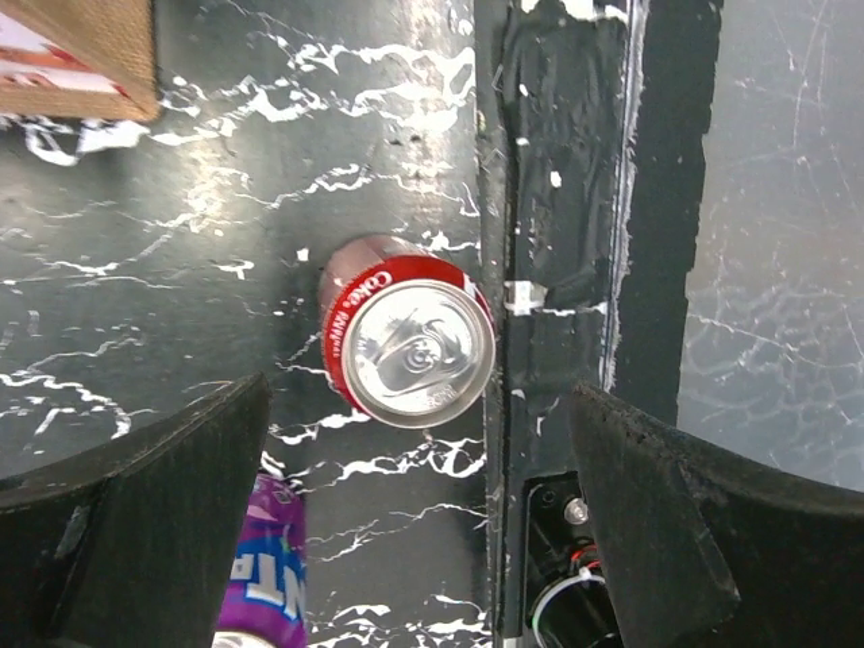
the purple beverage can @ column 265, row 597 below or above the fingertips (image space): Below
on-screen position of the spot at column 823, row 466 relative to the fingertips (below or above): Below
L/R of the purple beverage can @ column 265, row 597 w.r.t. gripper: Left
